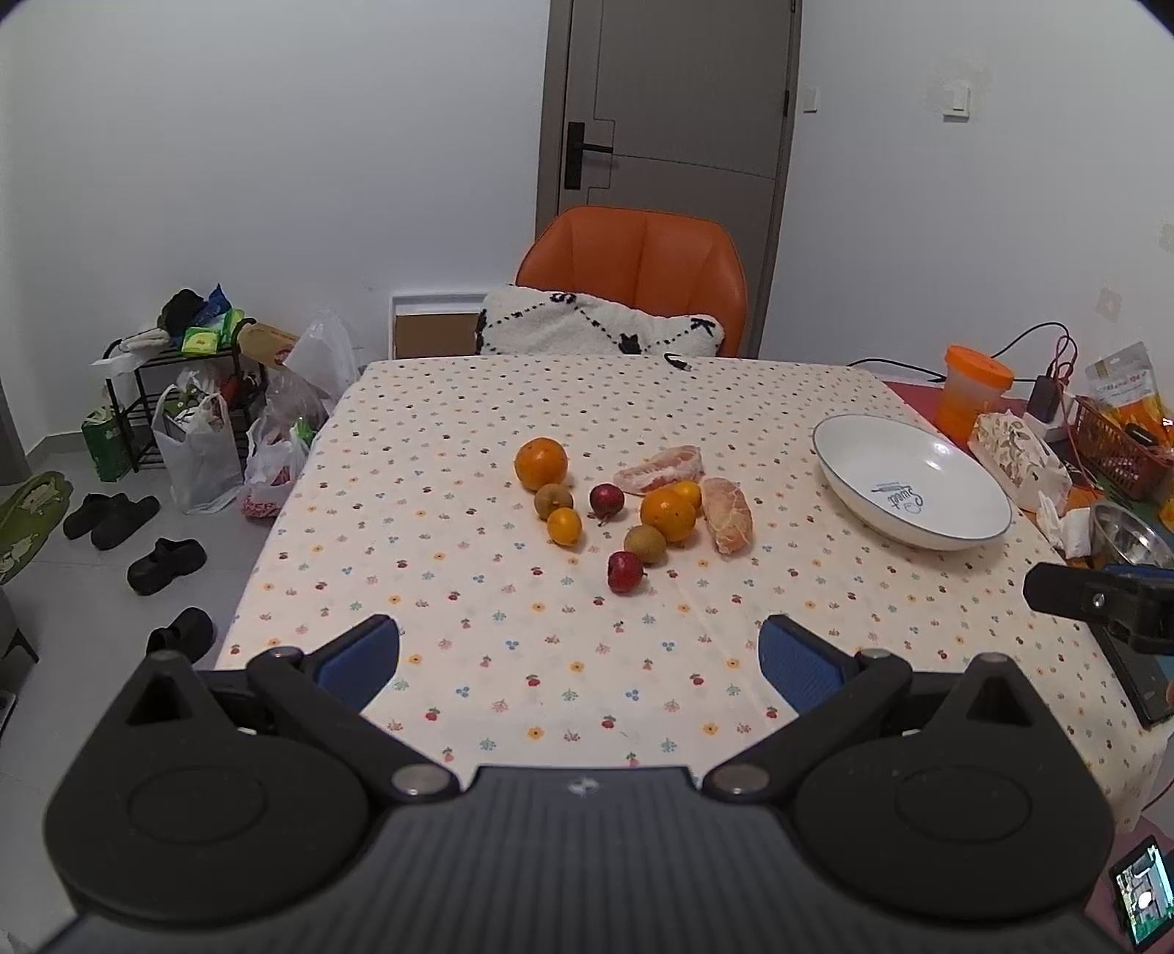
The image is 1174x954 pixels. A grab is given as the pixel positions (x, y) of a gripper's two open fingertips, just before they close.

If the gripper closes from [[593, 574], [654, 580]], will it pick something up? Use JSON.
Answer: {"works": true}

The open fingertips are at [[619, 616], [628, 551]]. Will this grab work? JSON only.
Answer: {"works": false, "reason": "blocked"}

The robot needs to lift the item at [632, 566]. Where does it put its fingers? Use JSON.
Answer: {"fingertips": [[592, 575], [655, 580]]}

